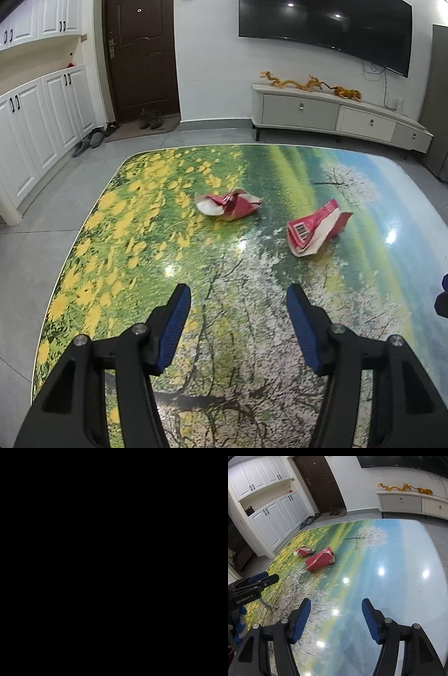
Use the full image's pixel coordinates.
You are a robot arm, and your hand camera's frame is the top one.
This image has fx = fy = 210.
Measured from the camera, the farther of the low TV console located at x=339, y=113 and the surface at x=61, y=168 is the surface at x=61, y=168.
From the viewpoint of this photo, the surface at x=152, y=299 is one hundred seventy-three millimetres away.
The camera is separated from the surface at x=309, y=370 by one hundred twenty-one millimetres.
